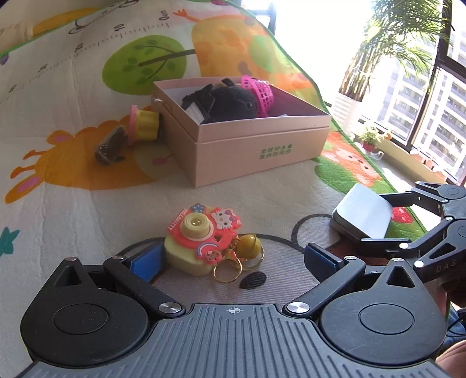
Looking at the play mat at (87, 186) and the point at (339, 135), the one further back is the point at (339, 135).
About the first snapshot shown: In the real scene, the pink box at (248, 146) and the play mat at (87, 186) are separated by 180 mm, point to point.
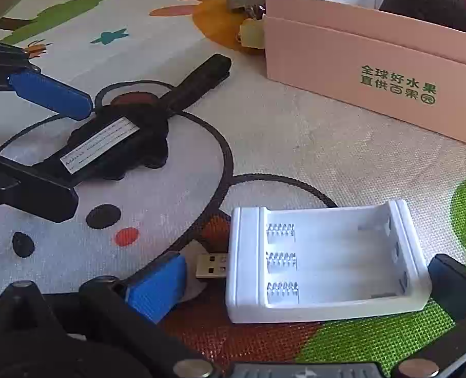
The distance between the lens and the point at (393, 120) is 223 mm.
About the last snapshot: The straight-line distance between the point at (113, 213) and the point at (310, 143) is 118 mm.
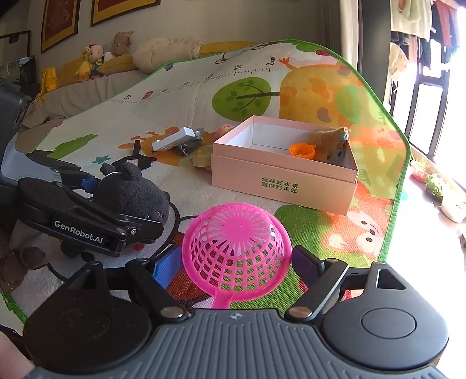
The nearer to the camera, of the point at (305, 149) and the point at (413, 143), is the point at (305, 149).
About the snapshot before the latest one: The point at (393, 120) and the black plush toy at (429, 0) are 95 mm apart.
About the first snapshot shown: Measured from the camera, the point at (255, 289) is 144 mm away.
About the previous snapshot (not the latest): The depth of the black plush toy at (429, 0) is 217 mm.
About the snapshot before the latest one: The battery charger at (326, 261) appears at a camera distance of 135 mm.
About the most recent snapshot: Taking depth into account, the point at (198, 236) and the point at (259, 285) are 47 mm apart.
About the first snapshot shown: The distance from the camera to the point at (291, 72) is 492 mm.
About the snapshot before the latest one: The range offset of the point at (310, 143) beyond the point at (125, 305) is 132 mm.
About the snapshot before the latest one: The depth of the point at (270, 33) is 248 mm.
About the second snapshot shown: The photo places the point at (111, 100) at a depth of 282 mm.
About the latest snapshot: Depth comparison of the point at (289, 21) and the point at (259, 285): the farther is the point at (289, 21).
